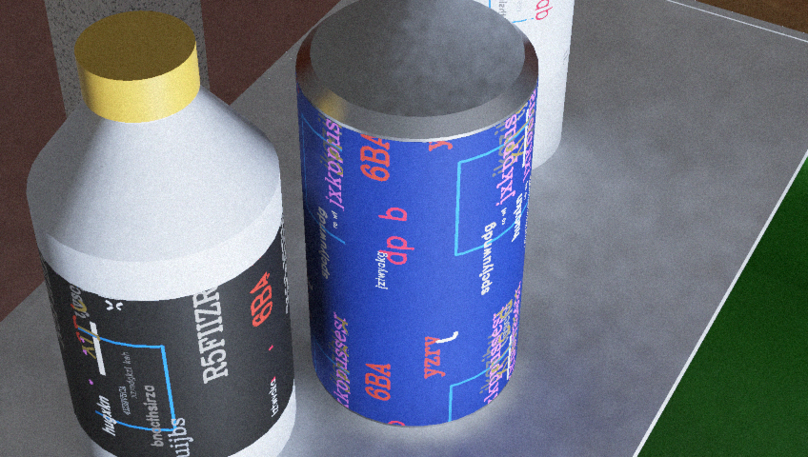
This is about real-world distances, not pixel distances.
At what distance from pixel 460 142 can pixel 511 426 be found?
0.384 ft

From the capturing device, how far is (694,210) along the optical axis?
0.538 meters

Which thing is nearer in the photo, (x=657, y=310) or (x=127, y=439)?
(x=127, y=439)

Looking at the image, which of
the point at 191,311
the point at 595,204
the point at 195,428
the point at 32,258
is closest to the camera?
the point at 191,311

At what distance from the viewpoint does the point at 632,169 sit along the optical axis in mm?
555

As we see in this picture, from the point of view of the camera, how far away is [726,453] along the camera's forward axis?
609 mm

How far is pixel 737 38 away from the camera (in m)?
0.617

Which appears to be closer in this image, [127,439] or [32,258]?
[127,439]

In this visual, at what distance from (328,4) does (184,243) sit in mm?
2339

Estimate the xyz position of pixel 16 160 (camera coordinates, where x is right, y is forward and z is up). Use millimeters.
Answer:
(-611, 2356, 107)

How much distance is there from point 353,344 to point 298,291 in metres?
0.071

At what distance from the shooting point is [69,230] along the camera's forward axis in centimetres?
38.1

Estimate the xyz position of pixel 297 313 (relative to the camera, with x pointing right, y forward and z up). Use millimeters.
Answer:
(-36, 500, -29)

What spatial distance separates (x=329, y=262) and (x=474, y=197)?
5.1cm

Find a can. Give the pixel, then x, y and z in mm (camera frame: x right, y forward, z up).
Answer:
(415, 204), at (3, 396, 6)

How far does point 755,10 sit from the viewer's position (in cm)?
203.4

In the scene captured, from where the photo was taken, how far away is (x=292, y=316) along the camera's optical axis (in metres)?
0.499

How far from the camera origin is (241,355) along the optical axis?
413mm
